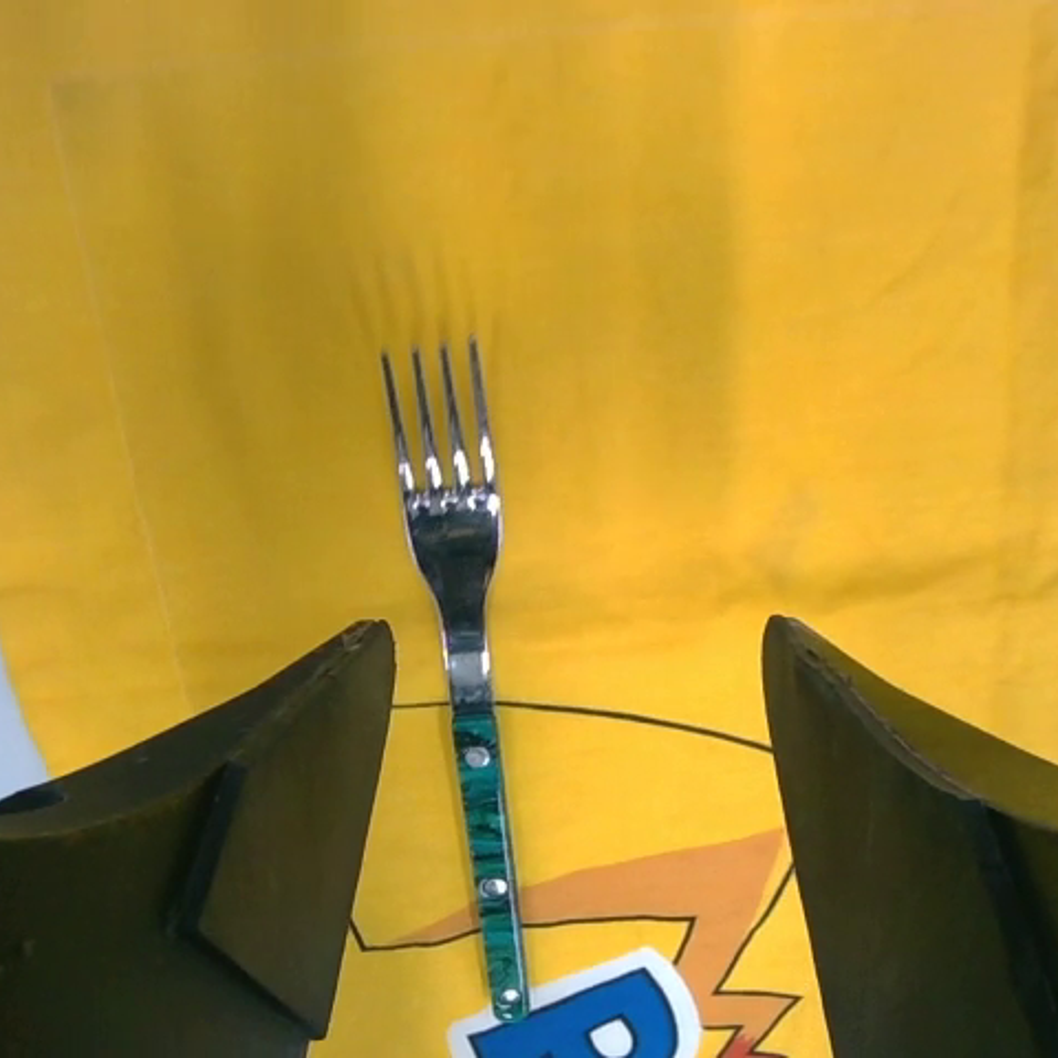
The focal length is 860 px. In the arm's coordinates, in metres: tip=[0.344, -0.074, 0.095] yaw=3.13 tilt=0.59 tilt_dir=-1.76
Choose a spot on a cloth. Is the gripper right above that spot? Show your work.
Cloth: at (862, 307)
Where the gripper would land: (543, 521)
Error right in the image: about 0.079 m
Error up in the image: about 0.053 m
Image right, in the arm's axes = (cos(yaw), sin(yaw)) = (cos(3.13), sin(3.13)) = (-1.000, 0.012)
Image up, in the arm's axes = (-sin(yaw), cos(yaw)) = (-0.012, -1.000)
Move = error right * image right + error up * image up = 0.079 * (-1.000, 0.012) + 0.053 * (-0.012, -1.000) = (-0.080, -0.052) m
Target = tip + move = (0.344, -0.074) + (-0.080, -0.052) = (0.264, -0.126) m
Length of the move = sqrt((-0.080)^2 + (-0.052)^2) = 0.095 m
Lined up (within 0.02 m)? 0.095 >= 0.02, so no
